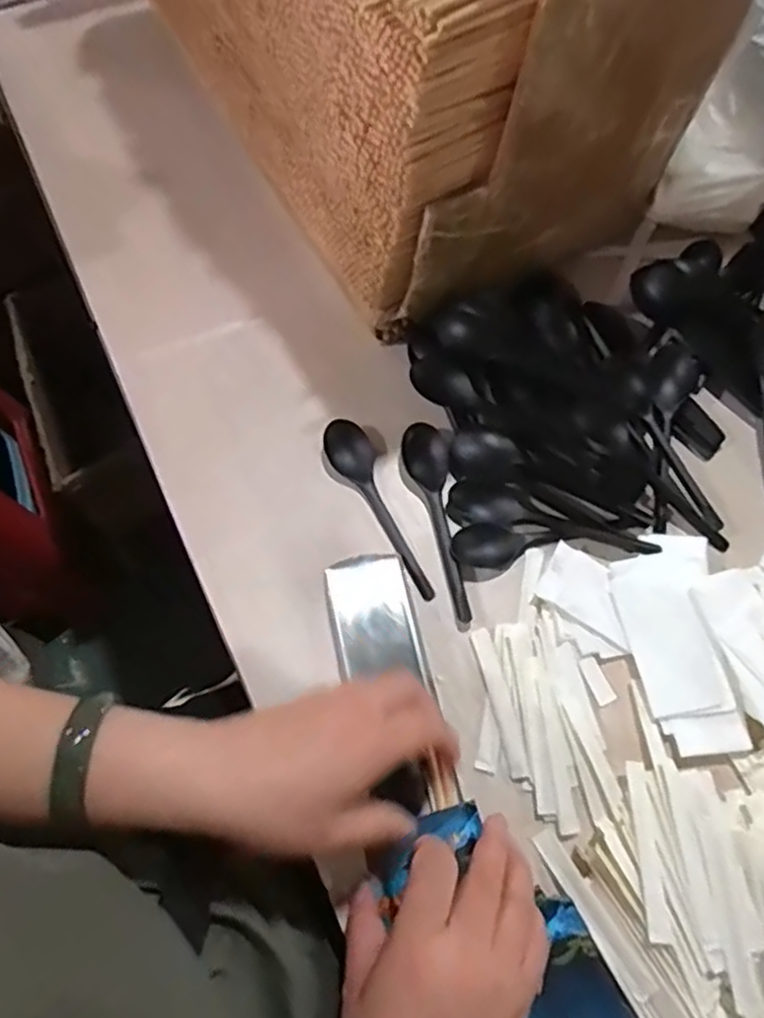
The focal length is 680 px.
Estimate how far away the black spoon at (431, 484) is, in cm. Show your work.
Edges: (432, 425), (460, 630)
Actual size across the line of sight: about 14.3 cm
Apparent size = sqrt((460 - 432)^2 + (630 - 425)^2) = 207 px
Distance = focal length * actual size / apparent size = 680 * 14.3 / 207 = 47.0 cm
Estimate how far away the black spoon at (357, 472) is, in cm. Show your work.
Edges: (322, 438), (435, 594)
Actual size across the line of sight: about 13.5 cm
Apparent size = sqrt((435 - 322)^2 + (594 - 438)^2) = 193 px
Distance = focal length * actual size / apparent size = 680 * 13.5 / 193 = 47.6 cm
